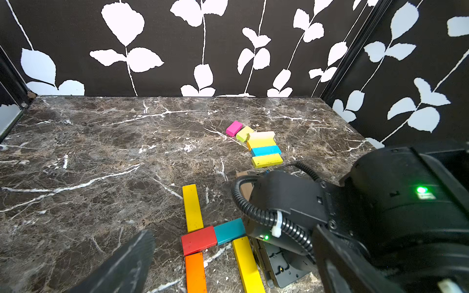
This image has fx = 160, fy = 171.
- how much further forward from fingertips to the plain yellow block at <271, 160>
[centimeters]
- About 33.3 centimeters.
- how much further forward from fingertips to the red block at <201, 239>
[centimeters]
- About 12.7 centimeters.
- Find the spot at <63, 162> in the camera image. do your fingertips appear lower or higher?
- The fingertips are lower in the camera image.
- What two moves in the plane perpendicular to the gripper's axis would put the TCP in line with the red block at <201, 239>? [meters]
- Move 0.052 meters left and 0.192 meters down.
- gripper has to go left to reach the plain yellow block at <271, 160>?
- No
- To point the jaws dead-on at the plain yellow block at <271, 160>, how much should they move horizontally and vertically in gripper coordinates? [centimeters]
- Move 11.7 centimeters right and 16.6 centimeters down.
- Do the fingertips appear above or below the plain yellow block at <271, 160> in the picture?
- In the picture, the fingertips are below the plain yellow block at <271, 160>.
